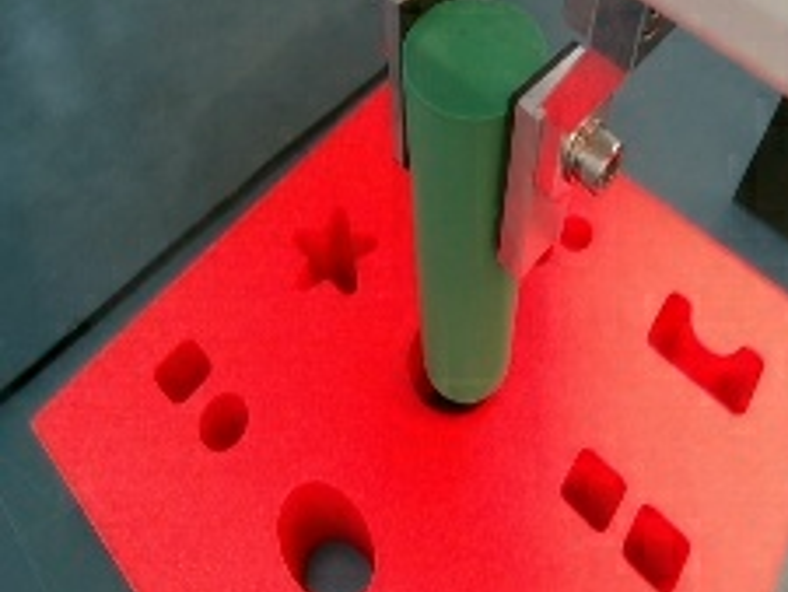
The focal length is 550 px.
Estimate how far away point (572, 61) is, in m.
0.115
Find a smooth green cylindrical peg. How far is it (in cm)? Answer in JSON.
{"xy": [464, 64], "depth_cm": 12.3}
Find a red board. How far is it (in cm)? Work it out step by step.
Pixel: (597, 548)
Edges: (110, 348), (775, 579)
Size in pixels = √((775 − 110)² + (579 − 348)²) = 704 px
True size ≈ 25.0 cm
Depth = focal length × true size ÷ size in pixels = 550 × 25.0 ÷ 704 = 19.5 cm
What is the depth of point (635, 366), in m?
0.216
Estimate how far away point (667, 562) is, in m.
0.194
